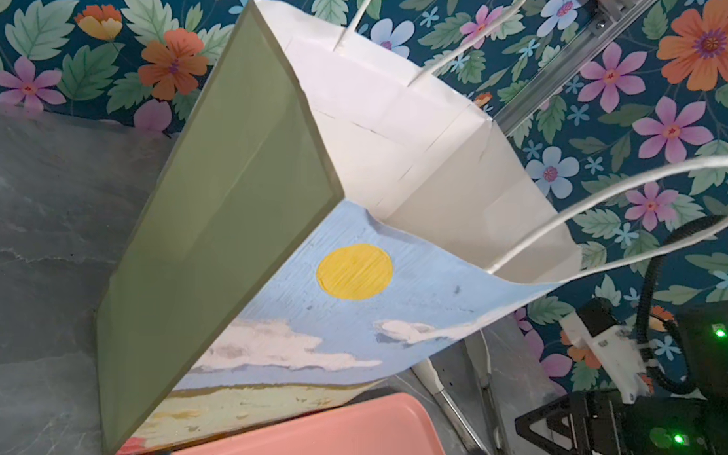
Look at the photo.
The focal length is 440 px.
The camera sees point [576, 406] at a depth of 42.4 cm.
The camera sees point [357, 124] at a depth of 29.2 cm.
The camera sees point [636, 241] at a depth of 72.6 cm.
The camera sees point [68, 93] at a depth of 42.0 cm.
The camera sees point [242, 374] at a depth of 23.0 cm.
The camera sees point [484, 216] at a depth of 32.7 cm.
